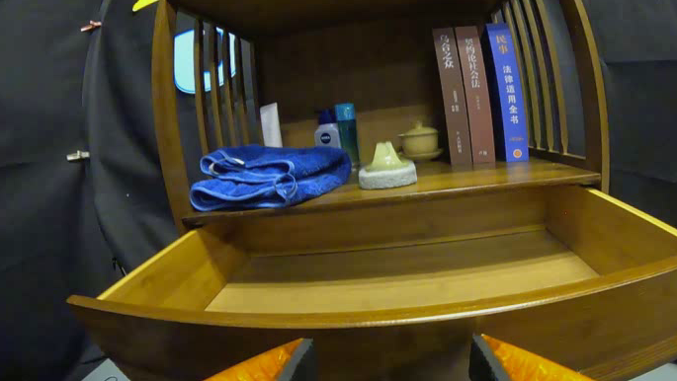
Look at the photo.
1. Estimate the camera's range to the spot at pixel (580, 80). (in cm) Digits only.
29
2. What's the length of the vector from the spot at pixel (193, 263) to the spot at pixel (190, 228) in cm? Digits only.
6
3. Estimate the distance between the camera and the spot at pixel (372, 132). (in cm) Digits only.
68
4. What's the straight distance from the spot at pixel (372, 132) over to the spot at pixel (253, 278) in cm? Digits only.
42
5. The spot at pixel (193, 263) vs the spot at pixel (450, 113), which is nearer the lens?
spot at pixel (193, 263)
6. Tell me by how much the spot at pixel (253, 278) is farther from the camera than the spot at pixel (582, 252). (in cm) Digits only.
13
